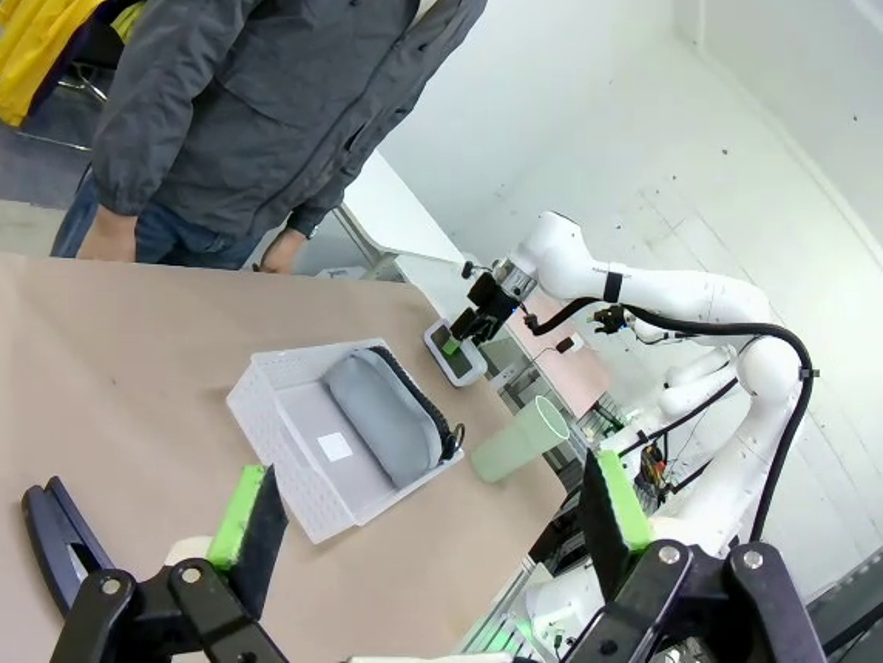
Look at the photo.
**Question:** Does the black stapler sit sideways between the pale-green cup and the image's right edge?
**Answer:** no

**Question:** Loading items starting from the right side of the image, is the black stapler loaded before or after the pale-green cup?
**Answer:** after

